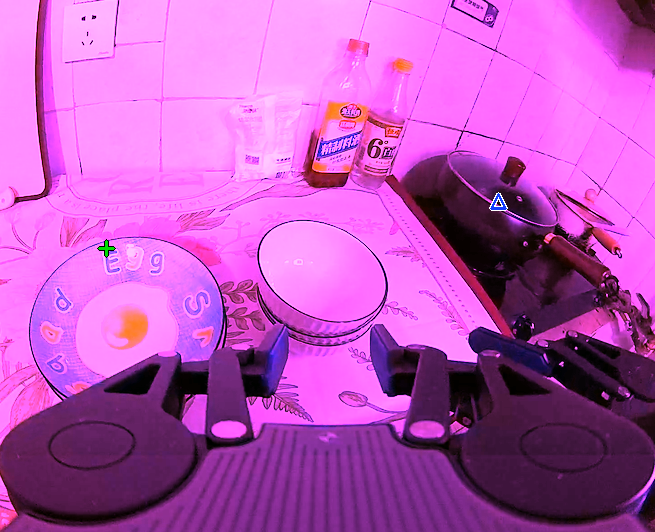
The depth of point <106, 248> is 12.2 inches.
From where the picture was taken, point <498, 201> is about 19.7 inches away.
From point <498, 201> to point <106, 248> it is 22.0 inches.
